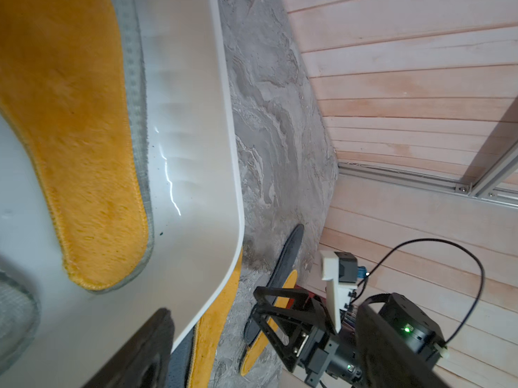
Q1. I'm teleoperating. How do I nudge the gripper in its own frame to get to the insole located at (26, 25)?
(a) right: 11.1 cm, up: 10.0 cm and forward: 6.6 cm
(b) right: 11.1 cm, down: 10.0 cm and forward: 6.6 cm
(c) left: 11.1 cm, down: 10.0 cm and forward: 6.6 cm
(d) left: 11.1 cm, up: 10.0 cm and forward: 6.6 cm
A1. d

